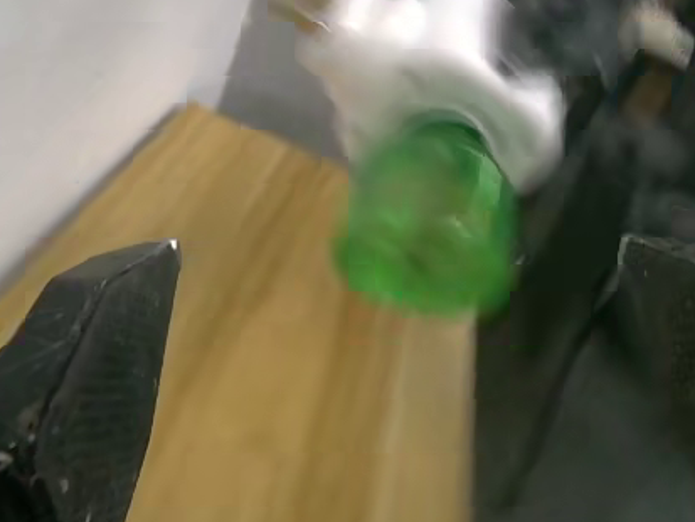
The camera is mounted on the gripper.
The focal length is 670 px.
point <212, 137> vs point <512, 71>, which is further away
Point <212, 137>.
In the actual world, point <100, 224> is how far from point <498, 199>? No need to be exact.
35 centimeters.
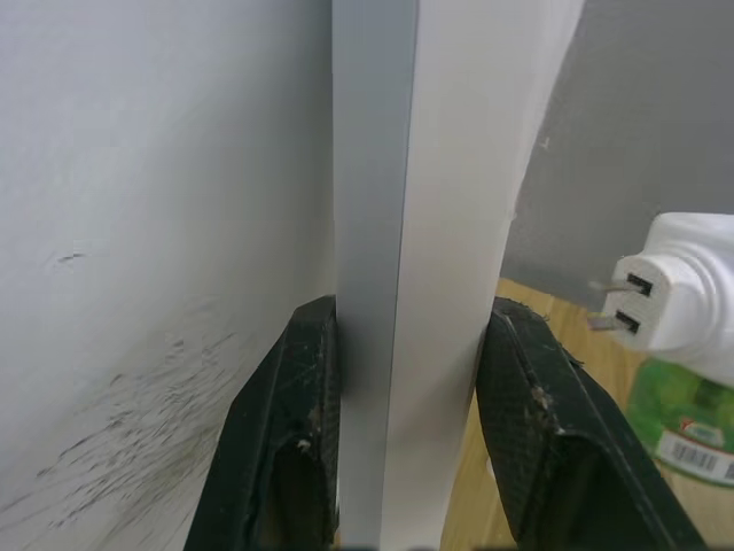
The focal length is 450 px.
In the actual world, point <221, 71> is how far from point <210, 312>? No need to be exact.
5 centimeters.
